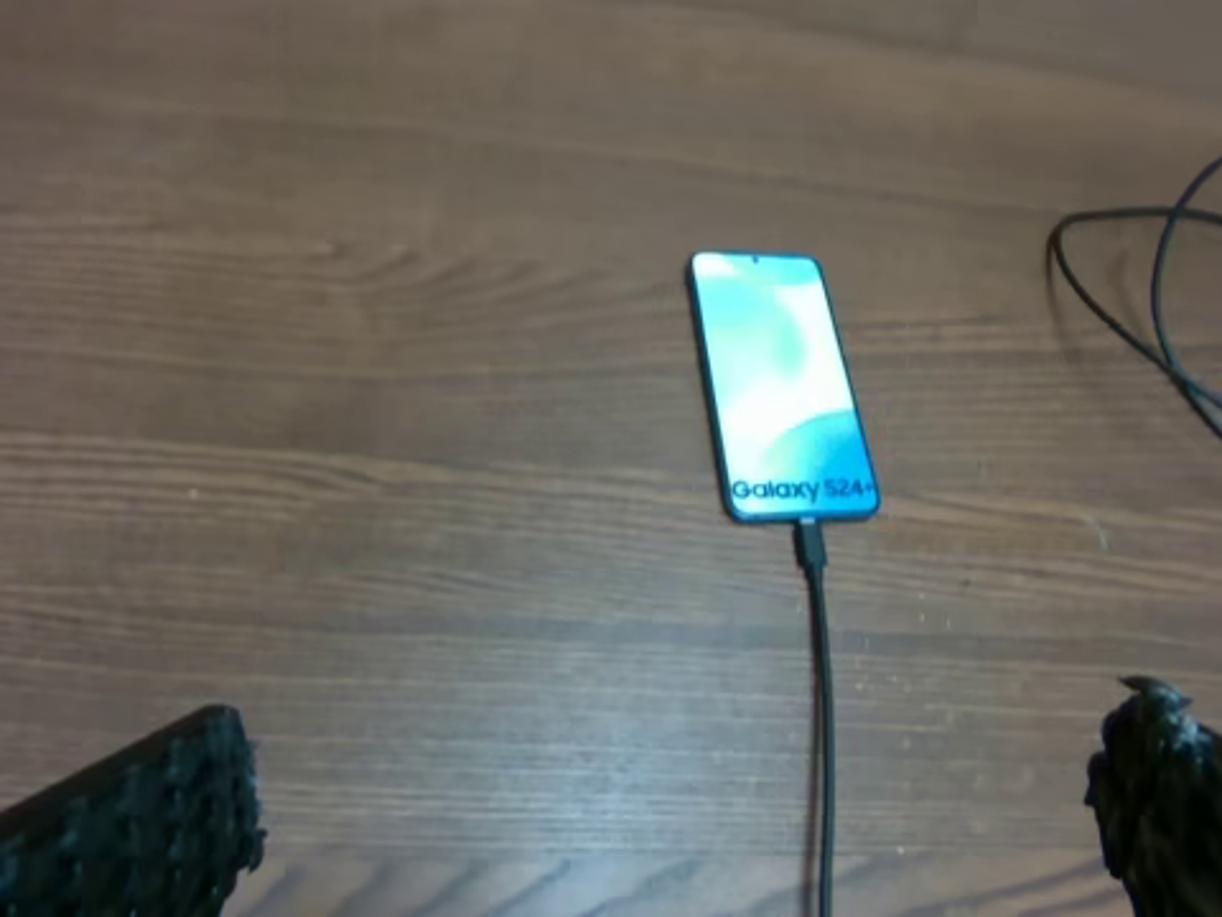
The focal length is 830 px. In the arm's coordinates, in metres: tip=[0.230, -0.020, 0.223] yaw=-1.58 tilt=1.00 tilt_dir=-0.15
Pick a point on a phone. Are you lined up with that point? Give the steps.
Phone: at (790, 436)
Going straight down, the gripper lands at: (513, 880)
Gap right in the image: about 0.115 m
Gap up in the image: about 0.195 m
Image right, in the arm's axes = (cos(yaw), sin(yaw)) = (cos(-1.58), sin(-1.58)) = (-0.009, -1.000)
Image up, in the arm's axes = (-sin(yaw), cos(yaw)) = (1.000, -0.009)
Move = gap right * image right + gap up * image up = 0.115 * (-0.009, -1.000) + 0.195 * (1.000, -0.009) = (0.194, -0.117) m
Target = tip + move = (0.230, -0.020) + (0.194, -0.117) = (0.424, -0.137) m
Length of the move = sqrt(0.194^2 + (-0.117)^2) = 0.227 m
Lined up (within 0.02 m)? 0.227 >= 0.02, so no
